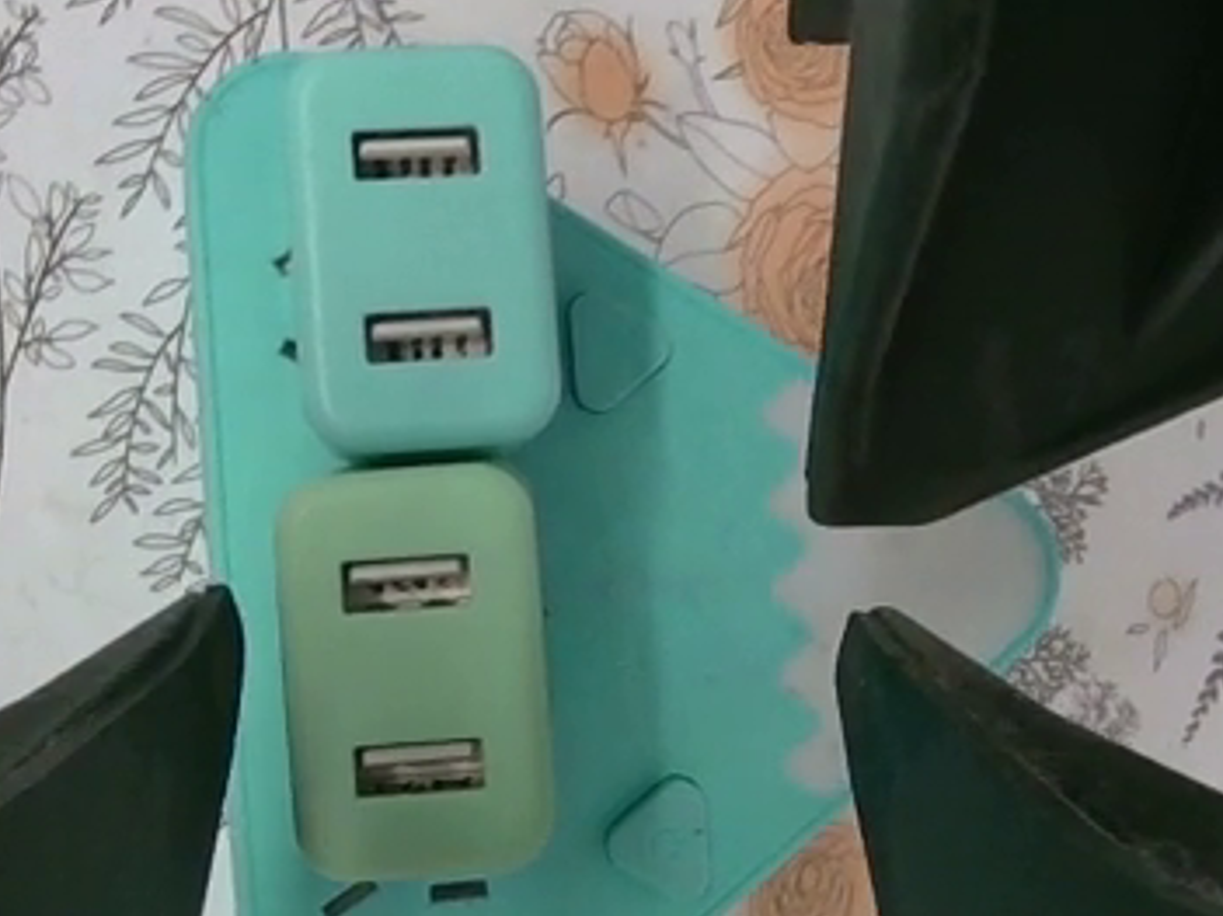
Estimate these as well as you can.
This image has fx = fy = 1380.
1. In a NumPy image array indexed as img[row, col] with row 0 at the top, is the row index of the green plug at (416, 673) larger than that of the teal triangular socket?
yes
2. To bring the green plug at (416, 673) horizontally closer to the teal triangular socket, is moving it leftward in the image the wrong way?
yes
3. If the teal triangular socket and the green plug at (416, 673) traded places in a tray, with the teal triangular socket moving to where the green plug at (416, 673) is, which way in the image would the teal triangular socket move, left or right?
left
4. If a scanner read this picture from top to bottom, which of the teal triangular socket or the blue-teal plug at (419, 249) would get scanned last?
the teal triangular socket
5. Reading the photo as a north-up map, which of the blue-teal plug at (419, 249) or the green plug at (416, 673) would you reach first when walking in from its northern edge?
the blue-teal plug
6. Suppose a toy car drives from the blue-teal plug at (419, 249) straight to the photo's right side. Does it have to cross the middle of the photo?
yes
